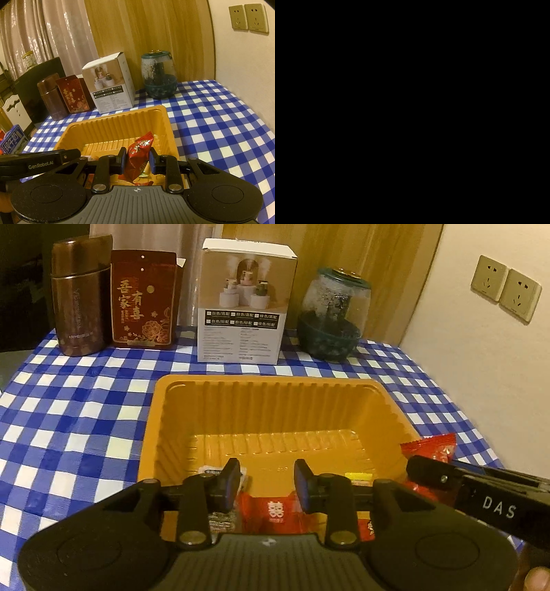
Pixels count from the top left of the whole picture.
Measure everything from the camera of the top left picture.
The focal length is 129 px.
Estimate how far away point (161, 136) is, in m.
0.275
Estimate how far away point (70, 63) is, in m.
1.280
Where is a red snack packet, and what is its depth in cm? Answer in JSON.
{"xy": [139, 151], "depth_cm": 12.9}
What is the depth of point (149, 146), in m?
0.131
